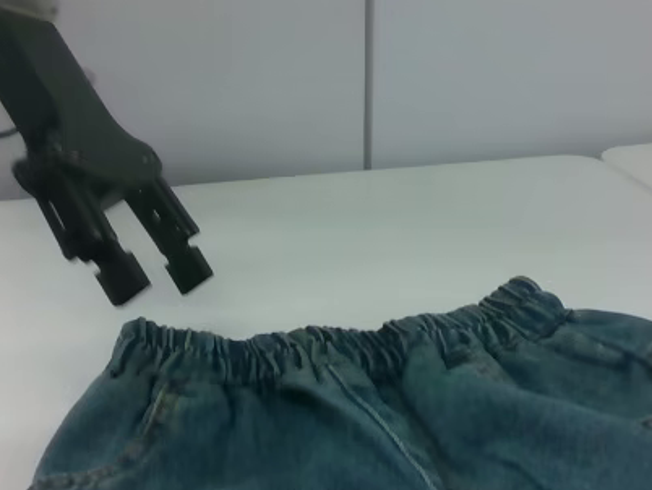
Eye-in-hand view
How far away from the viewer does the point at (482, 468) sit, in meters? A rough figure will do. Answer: 0.43 m.
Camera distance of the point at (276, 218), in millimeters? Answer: 736 mm.
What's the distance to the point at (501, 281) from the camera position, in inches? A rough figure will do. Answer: 25 in.
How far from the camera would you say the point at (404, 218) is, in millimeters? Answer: 734 mm.
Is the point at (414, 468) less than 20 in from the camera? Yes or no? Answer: Yes.
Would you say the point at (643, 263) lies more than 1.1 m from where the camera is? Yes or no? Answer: No.
